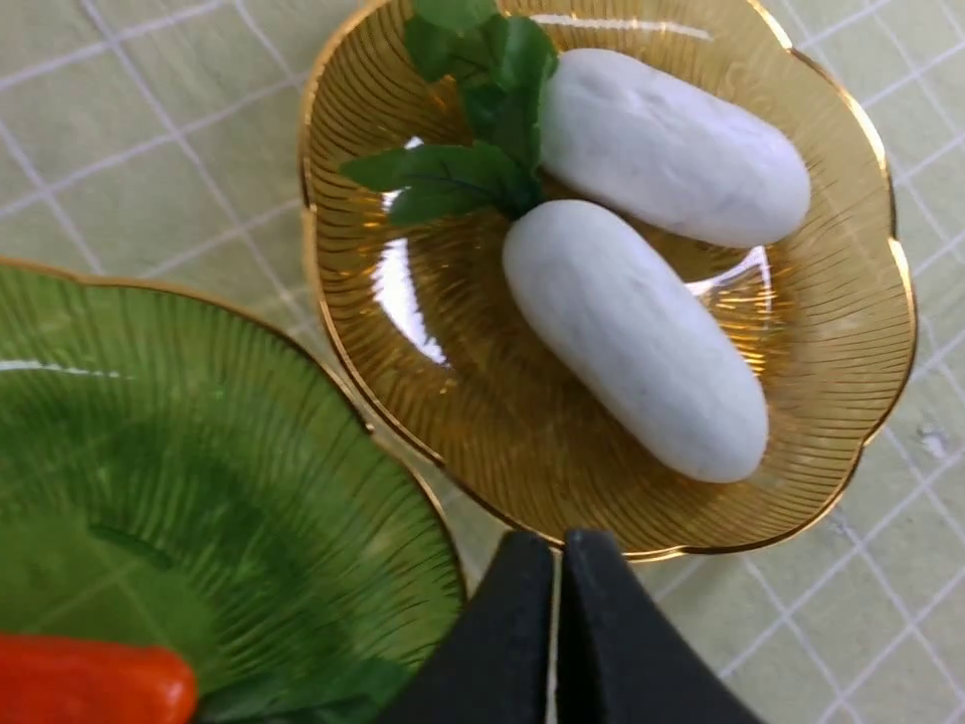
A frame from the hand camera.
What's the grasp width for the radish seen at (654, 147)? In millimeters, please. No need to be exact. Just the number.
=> 53
